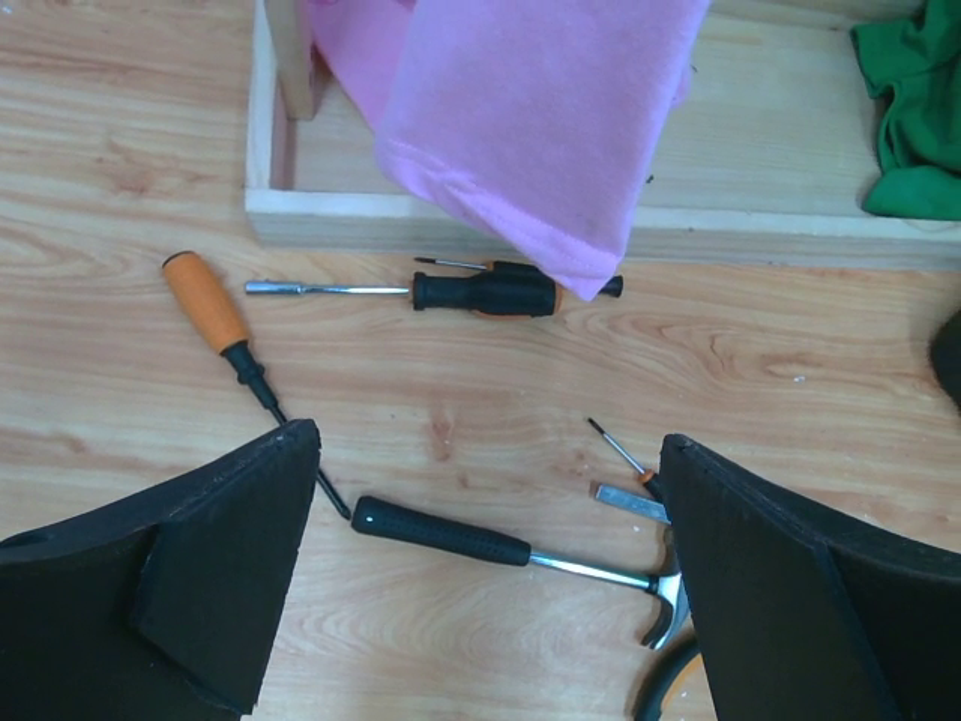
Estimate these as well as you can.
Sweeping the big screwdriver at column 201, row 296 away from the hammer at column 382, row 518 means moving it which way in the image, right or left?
Left.

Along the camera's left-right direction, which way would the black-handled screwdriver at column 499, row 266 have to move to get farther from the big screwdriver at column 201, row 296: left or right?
Right.

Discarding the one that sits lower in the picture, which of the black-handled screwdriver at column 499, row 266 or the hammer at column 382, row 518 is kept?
The black-handled screwdriver.

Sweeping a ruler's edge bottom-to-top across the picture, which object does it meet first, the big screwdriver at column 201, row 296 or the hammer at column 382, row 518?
The hammer.

